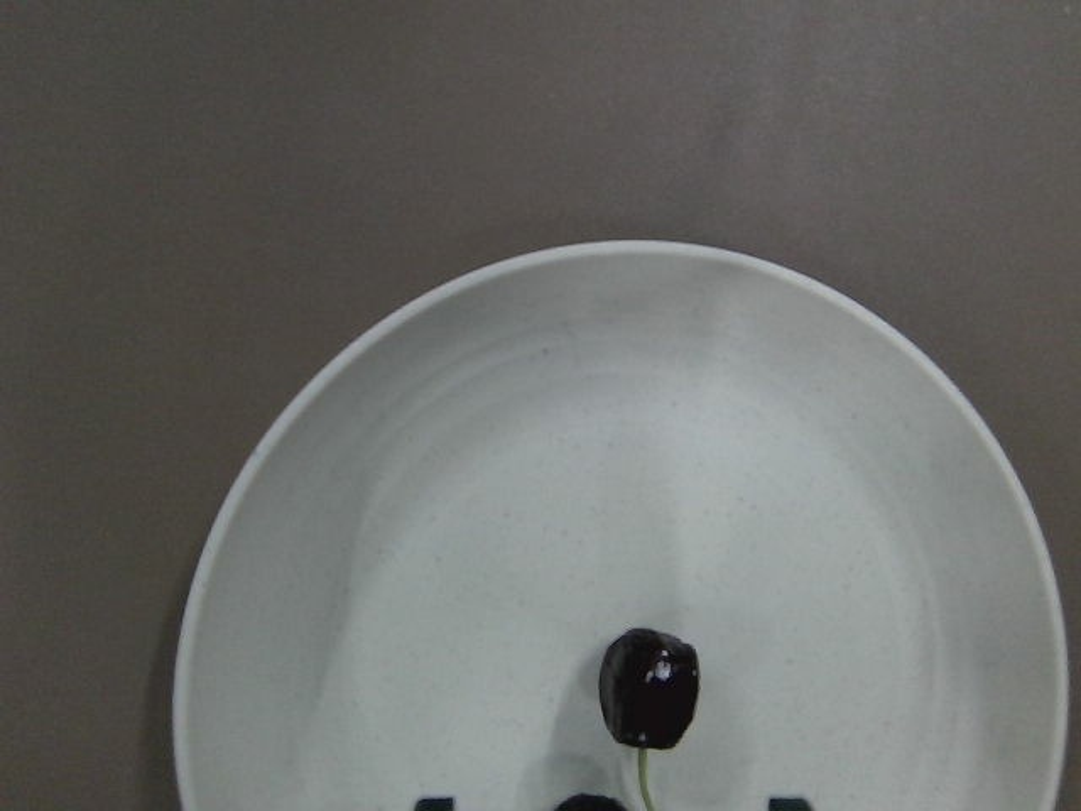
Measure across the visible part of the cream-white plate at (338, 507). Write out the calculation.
True span ≈ 18.3 cm
Edge pixels: (213, 526), (1039, 526)
Apparent span = 1039 - 213 = 826 px
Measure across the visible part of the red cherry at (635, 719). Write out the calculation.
True span ≈ 2.0 cm
Edge pixels: (603, 719), (691, 719)
Apparent span = 691 - 603 = 88 px
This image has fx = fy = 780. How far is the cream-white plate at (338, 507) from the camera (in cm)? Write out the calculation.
Distance = focal length × true span / apparent span = 780 × 18.3 / 826 = 17.3 cm
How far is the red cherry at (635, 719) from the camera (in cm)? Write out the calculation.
Distance = focal length × true span / apparent span = 780 × 2.0 / 88 = 17.7 cm
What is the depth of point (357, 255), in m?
0.197
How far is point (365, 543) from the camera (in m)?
0.186
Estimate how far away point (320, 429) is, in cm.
17.1
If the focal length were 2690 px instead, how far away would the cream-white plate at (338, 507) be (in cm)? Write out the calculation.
Distance = focal length × true span / apparent span = 2690 × 18.3 / 826 = 59.6 cm
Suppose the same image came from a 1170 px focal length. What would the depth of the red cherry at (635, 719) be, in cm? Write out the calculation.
Distance = focal length × true span / apparent span = 1170 × 2.0 / 88 = 26.6 cm
